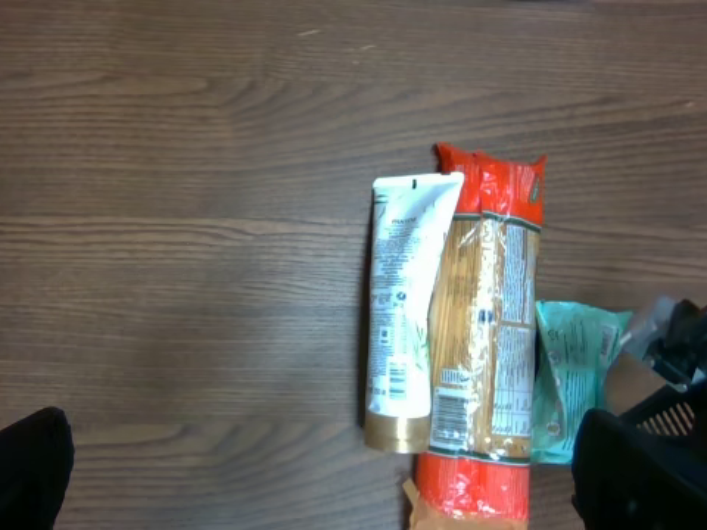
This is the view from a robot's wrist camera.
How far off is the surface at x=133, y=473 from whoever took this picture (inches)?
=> 13.8 inches
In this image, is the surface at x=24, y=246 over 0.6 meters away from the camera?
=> no
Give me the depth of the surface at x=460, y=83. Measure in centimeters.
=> 43.4 centimeters
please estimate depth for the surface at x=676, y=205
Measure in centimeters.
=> 45.3 centimeters
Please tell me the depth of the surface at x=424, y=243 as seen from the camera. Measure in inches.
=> 14.3 inches
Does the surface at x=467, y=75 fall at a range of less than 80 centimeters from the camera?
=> yes
